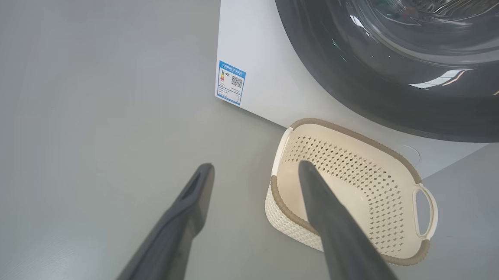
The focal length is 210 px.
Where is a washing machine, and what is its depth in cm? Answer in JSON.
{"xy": [262, 44], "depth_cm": 39.2}
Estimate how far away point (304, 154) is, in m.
0.482
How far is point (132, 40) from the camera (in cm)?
62.0
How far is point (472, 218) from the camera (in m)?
0.521
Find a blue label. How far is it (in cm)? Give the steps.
Position in the image: (231, 82)
Opposite edges: (217, 81), (243, 85)
Apparent size = √((243 - 217)² + (85 - 81)²) = 26 px
Real size ≈ 6.4 cm
Distance = focal length · real size / apparent size = 210 · 6.4 / 26 = 51.7 cm
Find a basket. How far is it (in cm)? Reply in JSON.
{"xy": [362, 152], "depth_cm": 43.9}
